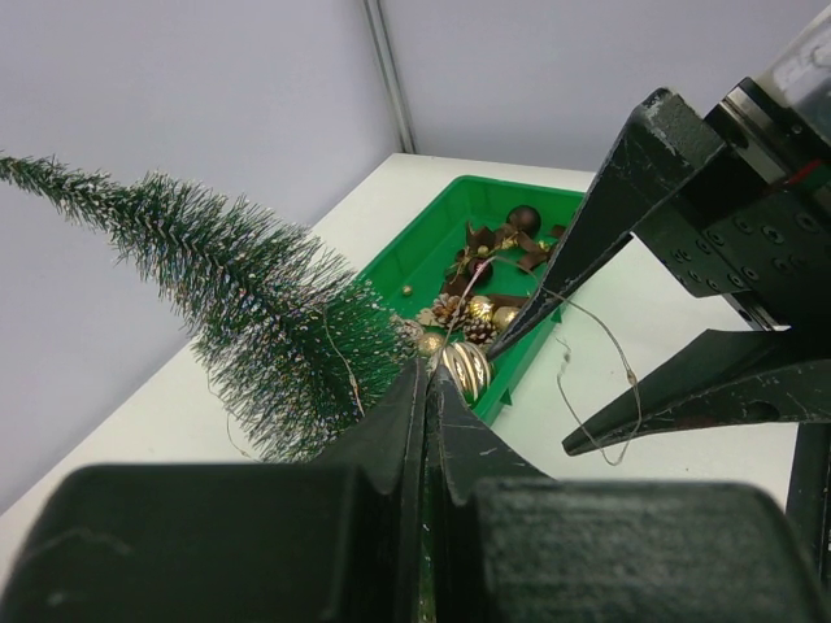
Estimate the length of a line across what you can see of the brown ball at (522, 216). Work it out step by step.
Real size ≈ 4.2 cm
Edge pixels: (512, 210), (539, 226)
Size in the image = √((539 − 512)² + (226 − 210)²) = 31 px
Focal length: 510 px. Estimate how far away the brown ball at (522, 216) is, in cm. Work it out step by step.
Distance from the camera = focal length × real size ÷ size in the image = 510 × 4.2 ÷ 31 = 69.1 cm
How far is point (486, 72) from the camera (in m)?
0.842
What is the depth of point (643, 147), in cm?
12.6
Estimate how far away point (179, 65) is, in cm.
62.8
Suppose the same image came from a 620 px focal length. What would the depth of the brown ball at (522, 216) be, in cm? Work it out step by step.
Distance from the camera = focal length × real size ÷ size in the image = 620 × 4.2 ÷ 31 = 84.0 cm
